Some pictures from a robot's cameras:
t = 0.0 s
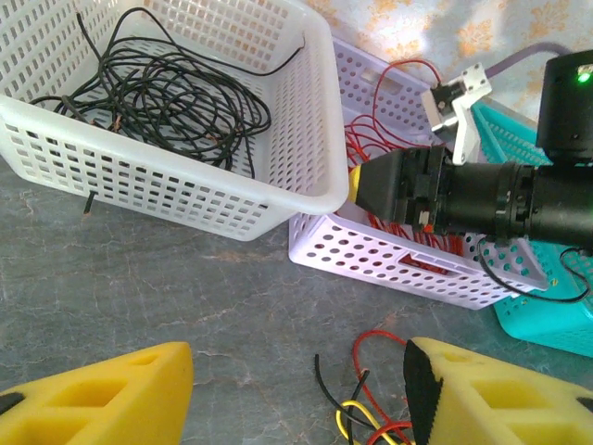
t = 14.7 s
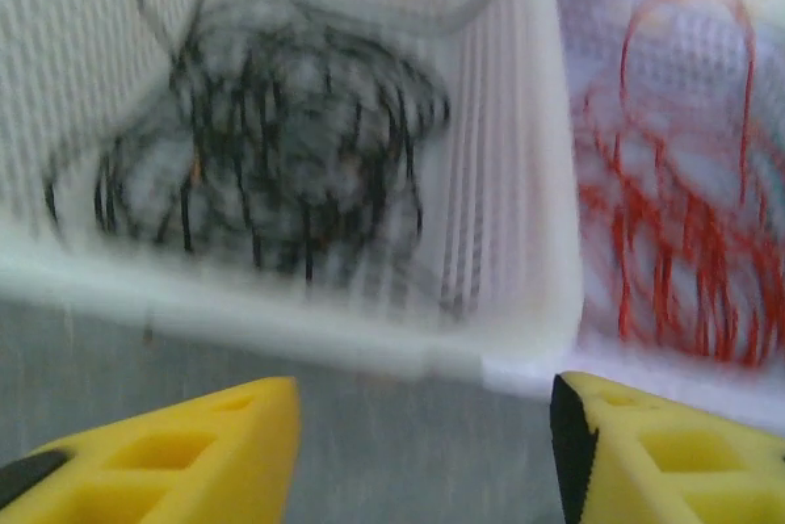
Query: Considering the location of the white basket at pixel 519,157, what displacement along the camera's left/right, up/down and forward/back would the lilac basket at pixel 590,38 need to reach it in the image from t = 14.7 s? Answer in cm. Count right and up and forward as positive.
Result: -10.3, -12.4, -18.8
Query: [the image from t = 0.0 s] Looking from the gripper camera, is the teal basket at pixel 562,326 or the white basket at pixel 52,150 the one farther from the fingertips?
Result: teal basket
